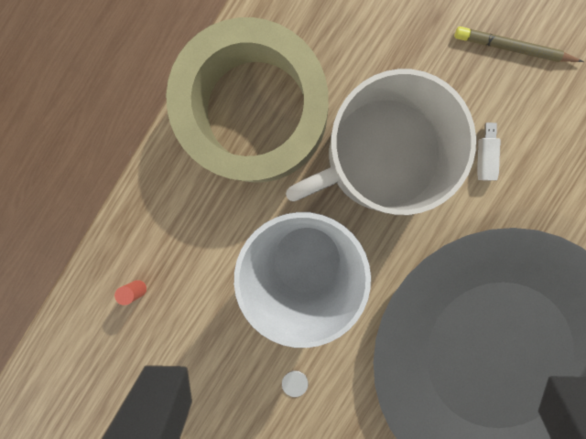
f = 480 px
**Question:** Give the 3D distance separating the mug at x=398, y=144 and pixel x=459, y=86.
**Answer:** 0.066 m

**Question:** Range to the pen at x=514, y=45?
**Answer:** 0.354 m

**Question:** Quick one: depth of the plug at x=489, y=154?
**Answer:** 0.354 m

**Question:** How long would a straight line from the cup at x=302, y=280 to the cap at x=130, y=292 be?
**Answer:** 0.127 m

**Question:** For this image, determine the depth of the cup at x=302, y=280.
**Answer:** 0.377 m

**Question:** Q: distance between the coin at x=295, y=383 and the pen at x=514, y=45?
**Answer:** 0.311 m

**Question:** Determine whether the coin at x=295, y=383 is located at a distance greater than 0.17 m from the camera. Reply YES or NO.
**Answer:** YES

